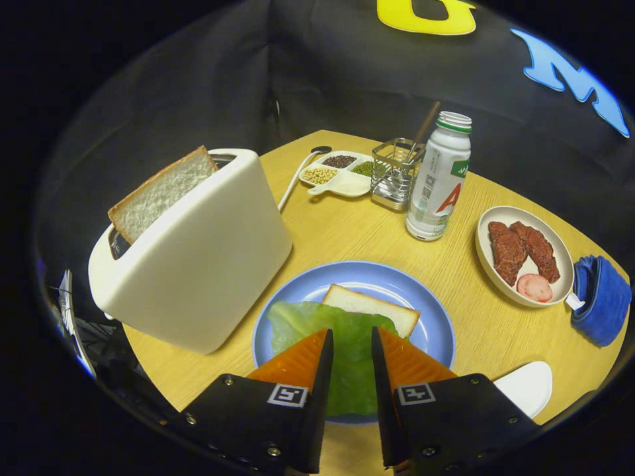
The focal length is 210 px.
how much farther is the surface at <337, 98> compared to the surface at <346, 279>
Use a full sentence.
Along the optical axis, the surface at <337, 98> is offset behind the surface at <346, 279> by 11.3 in.

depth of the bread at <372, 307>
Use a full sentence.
Measured from the camera, the bread at <372, 307> is 7.8 in away.

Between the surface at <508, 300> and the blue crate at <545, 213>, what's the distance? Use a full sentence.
I don't see a blue crate.

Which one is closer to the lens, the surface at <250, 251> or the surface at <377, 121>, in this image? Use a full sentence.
Weighing the surface at <250, 251> against the surface at <377, 121> for camera distance, the nearer is the surface at <250, 251>.

